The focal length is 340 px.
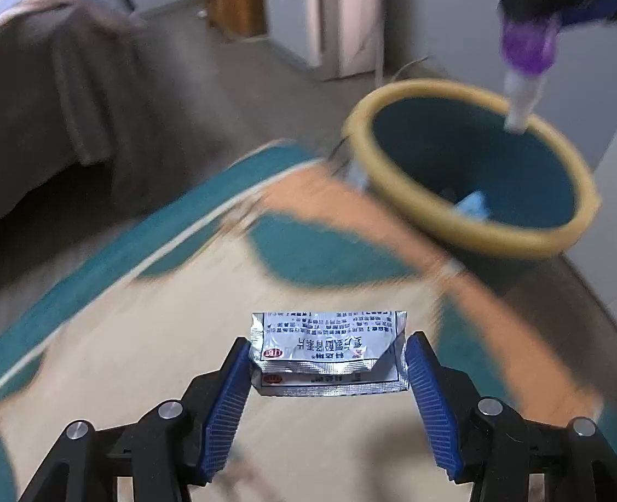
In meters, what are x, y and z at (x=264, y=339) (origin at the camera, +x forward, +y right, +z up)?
(0.112, -0.015, -0.030)

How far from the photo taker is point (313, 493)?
0.514 feet

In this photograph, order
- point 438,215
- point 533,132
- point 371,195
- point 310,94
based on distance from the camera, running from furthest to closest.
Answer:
point 310,94, point 533,132, point 371,195, point 438,215

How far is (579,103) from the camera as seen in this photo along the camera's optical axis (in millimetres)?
461

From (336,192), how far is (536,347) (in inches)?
7.91

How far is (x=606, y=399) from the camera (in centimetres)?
33.1

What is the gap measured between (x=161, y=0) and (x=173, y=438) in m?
3.196

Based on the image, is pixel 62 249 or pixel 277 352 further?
pixel 62 249

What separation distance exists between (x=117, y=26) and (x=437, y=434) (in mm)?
745

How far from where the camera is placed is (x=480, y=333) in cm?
19.6

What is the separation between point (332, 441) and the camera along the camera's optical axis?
174 millimetres

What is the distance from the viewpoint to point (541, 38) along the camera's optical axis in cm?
10.7

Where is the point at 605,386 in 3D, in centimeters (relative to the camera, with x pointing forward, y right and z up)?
(34.5, 46.8, -21.5)

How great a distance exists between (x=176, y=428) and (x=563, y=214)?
364 millimetres

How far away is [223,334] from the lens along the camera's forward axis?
0.221 m

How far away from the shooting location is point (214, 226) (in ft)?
0.881

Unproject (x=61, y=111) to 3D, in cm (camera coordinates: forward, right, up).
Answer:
(44.5, -44.6, 24.9)

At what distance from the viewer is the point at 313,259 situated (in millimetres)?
246

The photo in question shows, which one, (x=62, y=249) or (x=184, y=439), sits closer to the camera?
(x=184, y=439)

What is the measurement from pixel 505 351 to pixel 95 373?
0.293 m

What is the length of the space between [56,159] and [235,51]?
936 mm

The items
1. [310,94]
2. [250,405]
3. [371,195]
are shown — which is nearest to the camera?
[250,405]
